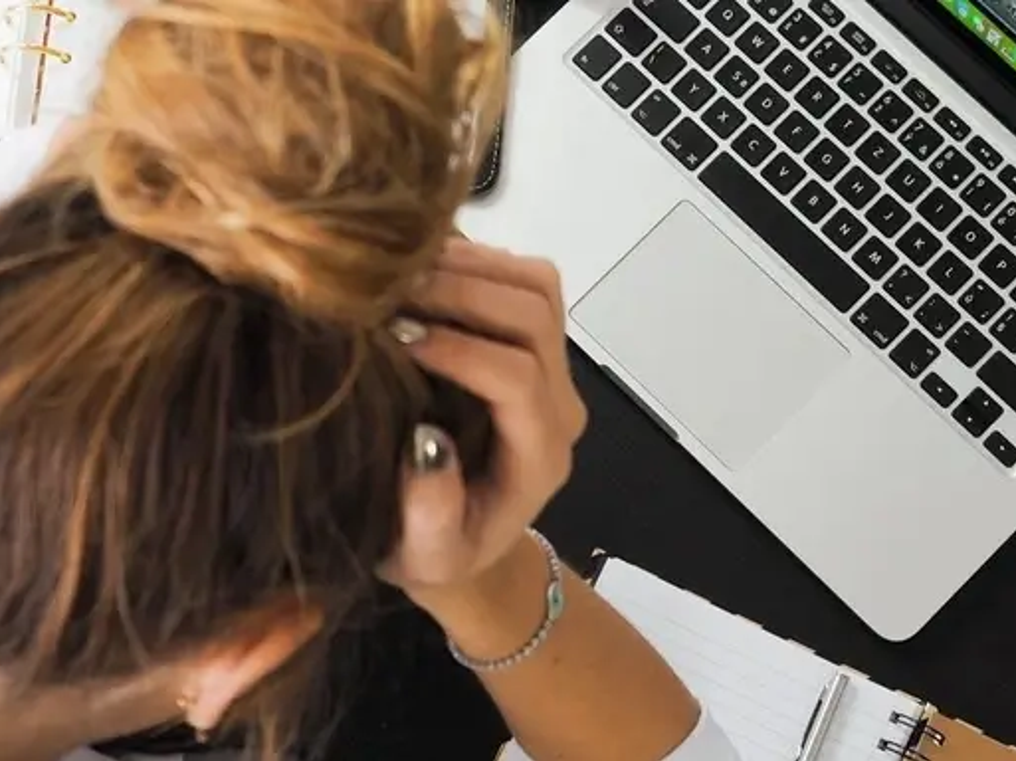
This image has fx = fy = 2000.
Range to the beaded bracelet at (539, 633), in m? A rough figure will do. approx. 0.82 m
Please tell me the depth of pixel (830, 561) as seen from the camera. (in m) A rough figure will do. approx. 0.92 m
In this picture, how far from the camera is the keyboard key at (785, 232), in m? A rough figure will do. approx. 0.96 m
